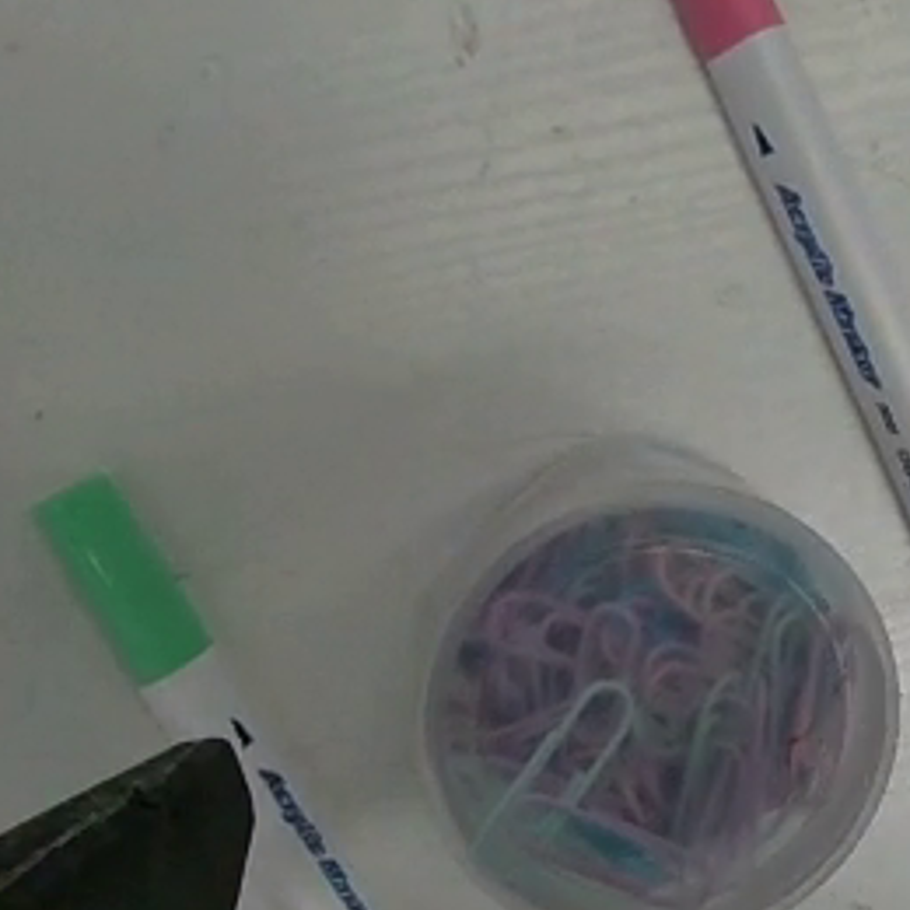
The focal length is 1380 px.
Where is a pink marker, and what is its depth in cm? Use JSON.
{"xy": [733, 19], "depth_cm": 19.2}
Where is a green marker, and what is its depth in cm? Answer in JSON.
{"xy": [85, 523], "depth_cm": 19.8}
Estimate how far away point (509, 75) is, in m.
0.198
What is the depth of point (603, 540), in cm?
16.6
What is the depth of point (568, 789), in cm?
16.8
